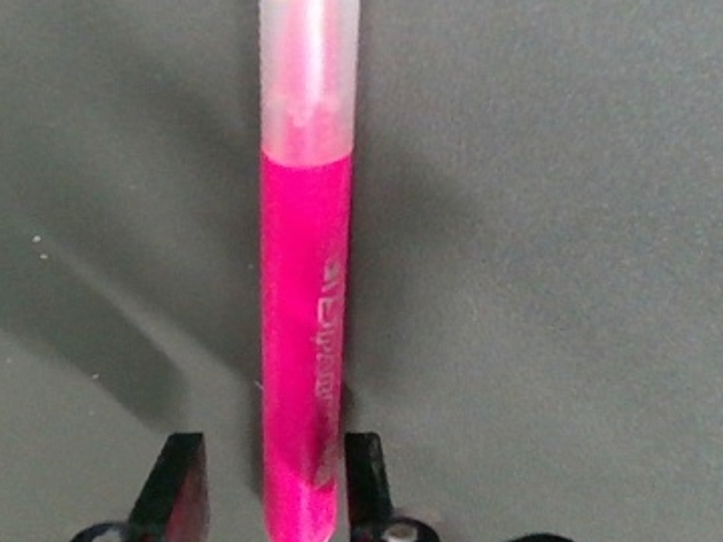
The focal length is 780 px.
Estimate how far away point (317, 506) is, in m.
0.166
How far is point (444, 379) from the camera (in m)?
0.157
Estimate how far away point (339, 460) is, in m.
0.170
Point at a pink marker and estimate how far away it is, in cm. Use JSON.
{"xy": [309, 232], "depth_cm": 13.4}
